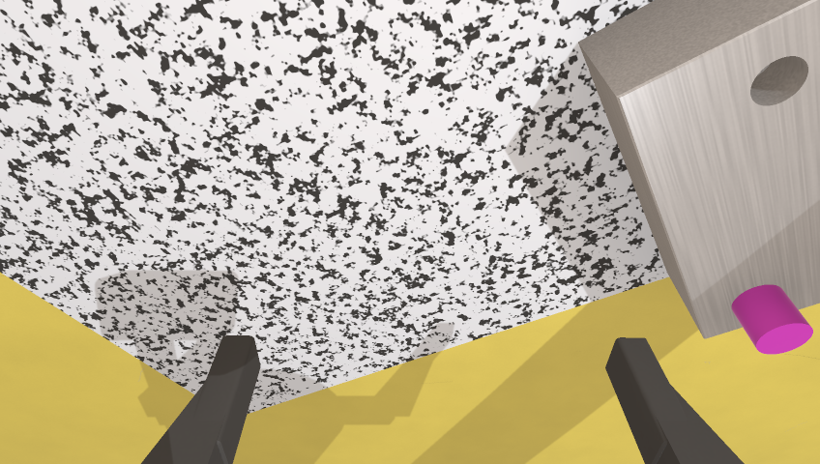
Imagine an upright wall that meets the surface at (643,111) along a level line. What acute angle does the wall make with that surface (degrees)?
90
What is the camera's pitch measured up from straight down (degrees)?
42
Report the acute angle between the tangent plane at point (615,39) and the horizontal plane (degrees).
90
